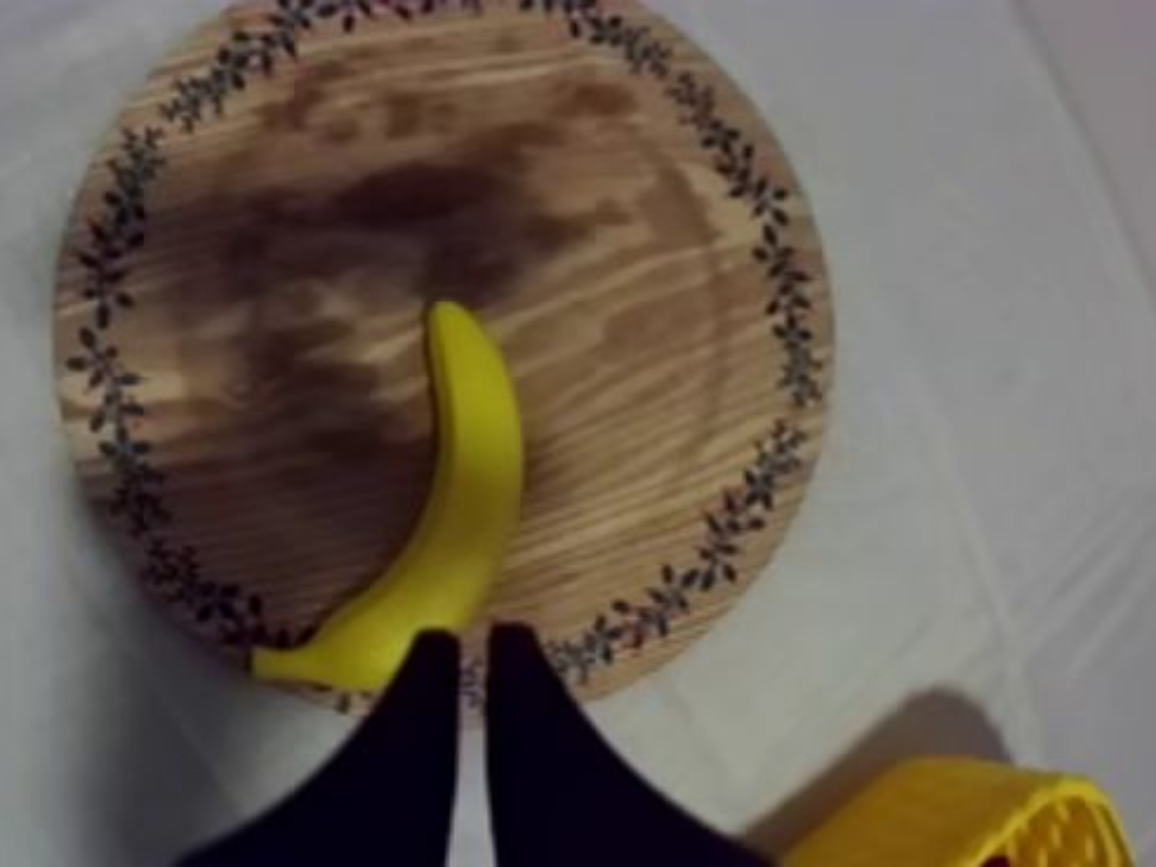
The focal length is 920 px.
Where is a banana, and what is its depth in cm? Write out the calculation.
Location: (424, 594)
Edges: (339, 686), (503, 365)
Size in the image = sqrt((503 - 339)**2 + (686 - 365)**2) = 360 px
Physical size ~ 12.2 cm
Depth = focal length * physical size / size in the image = 920 * 12.2 / 360 = 31.2 cm
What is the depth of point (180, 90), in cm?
30.6
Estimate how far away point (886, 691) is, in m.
0.383
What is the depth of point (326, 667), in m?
0.297
